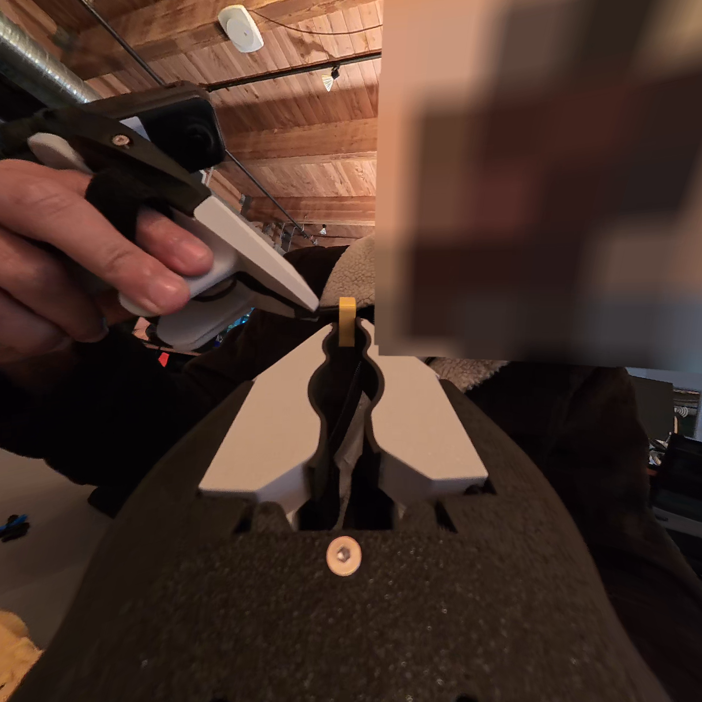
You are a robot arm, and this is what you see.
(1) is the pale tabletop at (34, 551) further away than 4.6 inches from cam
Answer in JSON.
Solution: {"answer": true}
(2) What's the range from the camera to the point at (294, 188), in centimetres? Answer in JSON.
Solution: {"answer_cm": 431.0}
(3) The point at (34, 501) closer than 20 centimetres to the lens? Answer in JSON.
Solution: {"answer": false}
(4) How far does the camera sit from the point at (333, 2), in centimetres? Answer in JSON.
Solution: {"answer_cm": 183.5}
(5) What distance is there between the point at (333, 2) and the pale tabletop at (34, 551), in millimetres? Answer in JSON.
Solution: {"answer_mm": 2832}
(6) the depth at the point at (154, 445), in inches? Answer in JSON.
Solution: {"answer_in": 10.9}
